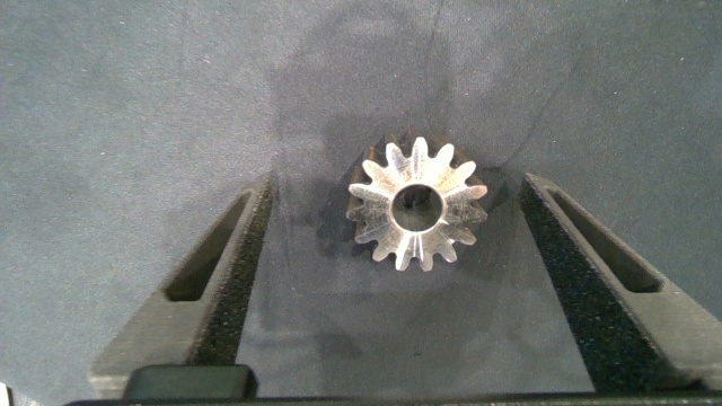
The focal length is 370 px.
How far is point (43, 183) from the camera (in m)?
0.134
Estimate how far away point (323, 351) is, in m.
0.155
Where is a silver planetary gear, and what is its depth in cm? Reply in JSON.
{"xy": [395, 219], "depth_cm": 11.1}
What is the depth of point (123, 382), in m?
0.061
